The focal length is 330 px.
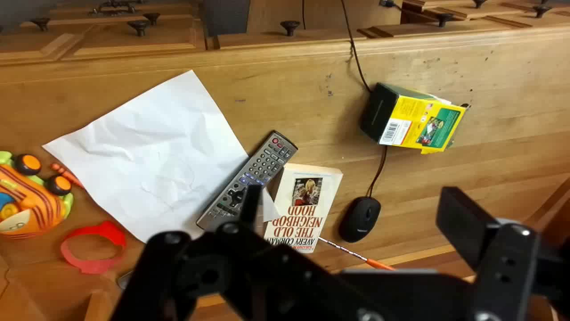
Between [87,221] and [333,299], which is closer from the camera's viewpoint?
[333,299]

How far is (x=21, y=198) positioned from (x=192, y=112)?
0.785 ft

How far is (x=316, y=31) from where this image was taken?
50.4 cm

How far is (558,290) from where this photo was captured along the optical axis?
0.369 feet

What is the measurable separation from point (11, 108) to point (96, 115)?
88 mm

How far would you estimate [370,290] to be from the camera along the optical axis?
89 millimetres

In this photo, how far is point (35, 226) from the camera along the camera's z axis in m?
0.432

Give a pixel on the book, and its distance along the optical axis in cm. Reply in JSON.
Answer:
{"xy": [329, 190], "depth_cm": 54.8}

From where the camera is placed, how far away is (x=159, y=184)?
474 millimetres

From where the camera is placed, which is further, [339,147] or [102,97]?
[339,147]

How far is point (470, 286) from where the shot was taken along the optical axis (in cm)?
8.0

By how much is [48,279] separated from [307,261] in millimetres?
595

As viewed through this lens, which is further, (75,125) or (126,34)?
(126,34)

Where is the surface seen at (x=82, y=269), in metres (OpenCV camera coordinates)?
(-0.320, 0.167, 0.510)

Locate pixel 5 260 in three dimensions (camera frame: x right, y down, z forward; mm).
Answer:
(-418, 146, 485)

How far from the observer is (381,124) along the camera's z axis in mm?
457

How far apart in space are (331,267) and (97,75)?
0.549 meters

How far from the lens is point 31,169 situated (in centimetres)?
41.7
